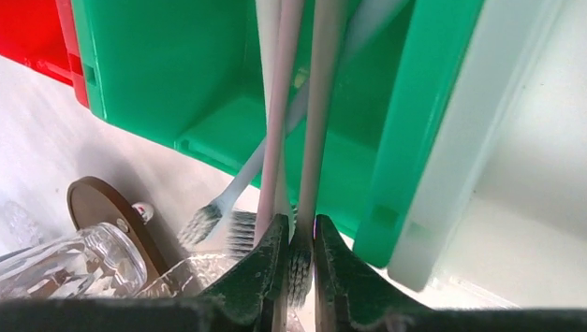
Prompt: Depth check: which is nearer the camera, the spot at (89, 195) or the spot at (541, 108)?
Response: The spot at (541, 108).

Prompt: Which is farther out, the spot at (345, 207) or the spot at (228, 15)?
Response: The spot at (228, 15).

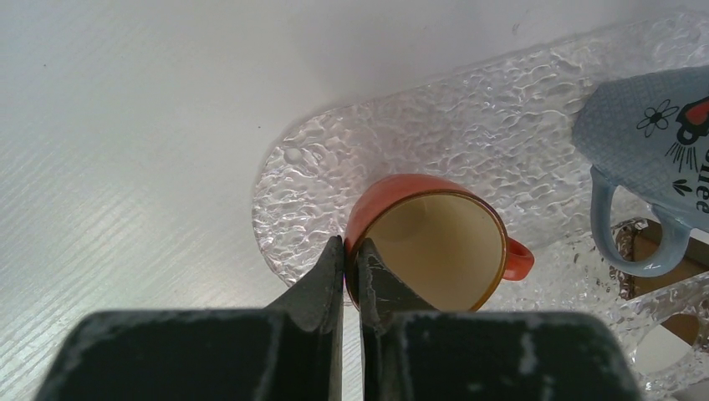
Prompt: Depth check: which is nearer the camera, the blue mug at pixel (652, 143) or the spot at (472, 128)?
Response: The blue mug at pixel (652, 143).

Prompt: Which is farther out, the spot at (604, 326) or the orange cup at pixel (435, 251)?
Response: The orange cup at pixel (435, 251).

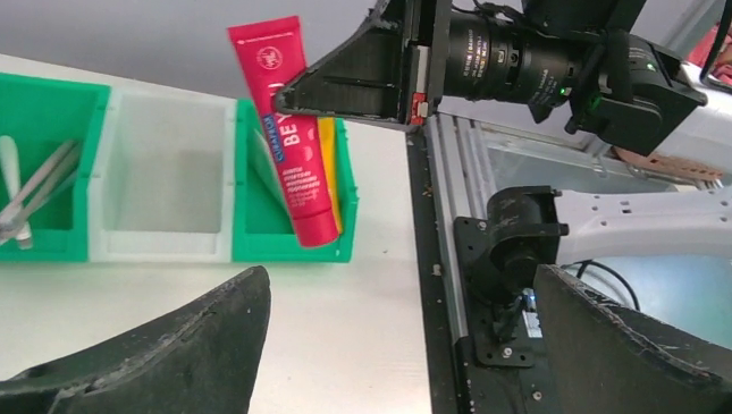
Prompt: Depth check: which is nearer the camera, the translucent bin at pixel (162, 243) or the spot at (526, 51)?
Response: The spot at (526, 51).

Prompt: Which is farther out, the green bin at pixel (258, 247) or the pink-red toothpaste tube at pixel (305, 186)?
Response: The green bin.

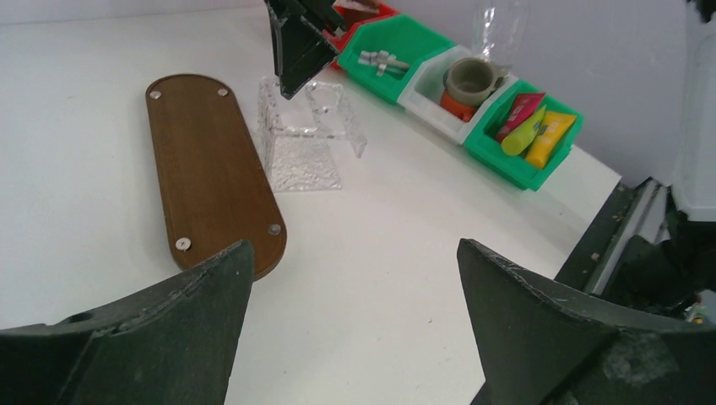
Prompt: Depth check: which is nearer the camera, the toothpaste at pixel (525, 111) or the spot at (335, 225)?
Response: The spot at (335, 225).

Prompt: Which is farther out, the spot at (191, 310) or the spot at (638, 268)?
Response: The spot at (638, 268).

